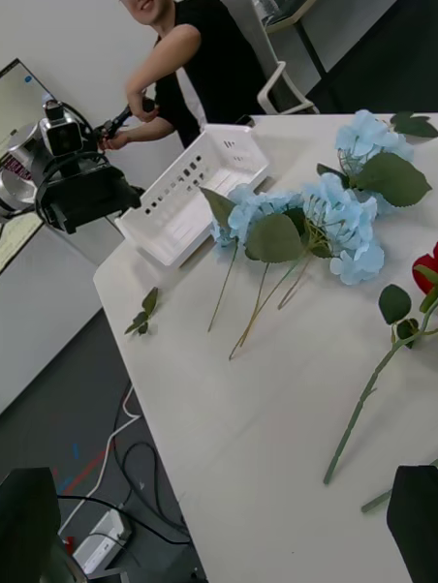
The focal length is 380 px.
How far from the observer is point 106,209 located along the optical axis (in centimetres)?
50.3

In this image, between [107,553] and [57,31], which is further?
[57,31]

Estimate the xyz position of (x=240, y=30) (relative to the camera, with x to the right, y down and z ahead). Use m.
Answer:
(0.082, -0.979, 1.409)

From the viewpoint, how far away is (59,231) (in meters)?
2.439

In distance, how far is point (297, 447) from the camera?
0.449 meters

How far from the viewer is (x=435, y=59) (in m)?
2.116

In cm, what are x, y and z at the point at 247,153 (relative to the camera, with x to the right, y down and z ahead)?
(6.7, -32.5, 89.5)

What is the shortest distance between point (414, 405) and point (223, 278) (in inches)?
17.04

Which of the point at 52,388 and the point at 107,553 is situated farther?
the point at 52,388

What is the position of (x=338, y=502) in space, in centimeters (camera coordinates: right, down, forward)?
(12.2, 21.5, 38.8)

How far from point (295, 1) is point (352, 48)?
4.277 ft

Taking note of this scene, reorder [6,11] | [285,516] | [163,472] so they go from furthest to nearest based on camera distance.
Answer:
1. [6,11]
2. [163,472]
3. [285,516]

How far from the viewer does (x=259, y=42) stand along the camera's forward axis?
1.429 meters

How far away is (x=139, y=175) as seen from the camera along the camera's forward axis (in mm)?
2504

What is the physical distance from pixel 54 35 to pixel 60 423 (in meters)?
2.185

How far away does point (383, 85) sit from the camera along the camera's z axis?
2296 mm

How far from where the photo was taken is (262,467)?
1.518 feet

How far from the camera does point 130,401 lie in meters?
1.947

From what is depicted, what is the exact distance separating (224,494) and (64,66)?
238.7 centimetres

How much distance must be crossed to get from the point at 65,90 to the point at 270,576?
2.461m

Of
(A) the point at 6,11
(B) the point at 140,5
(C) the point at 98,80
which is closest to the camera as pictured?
(B) the point at 140,5

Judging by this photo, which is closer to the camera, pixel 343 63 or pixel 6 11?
pixel 6 11

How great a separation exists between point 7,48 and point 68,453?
216.4cm
